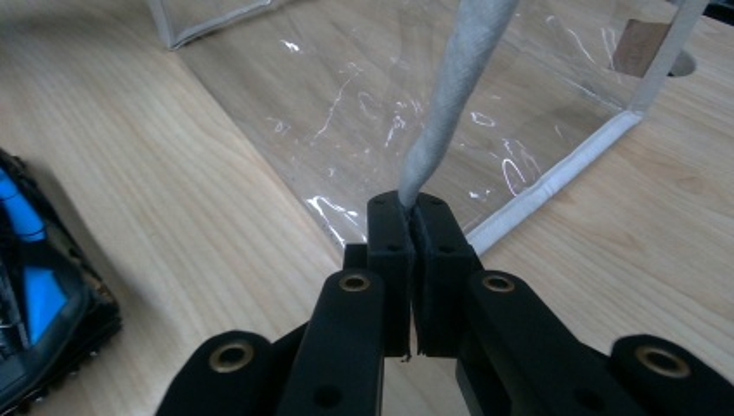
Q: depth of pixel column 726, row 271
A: 17.0 centimetres.
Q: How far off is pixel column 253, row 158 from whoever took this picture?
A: 20.4 centimetres.
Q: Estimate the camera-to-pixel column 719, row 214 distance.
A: 18.8 centimetres.
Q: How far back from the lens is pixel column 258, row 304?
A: 15.7 centimetres.
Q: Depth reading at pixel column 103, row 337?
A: 14.1 centimetres.
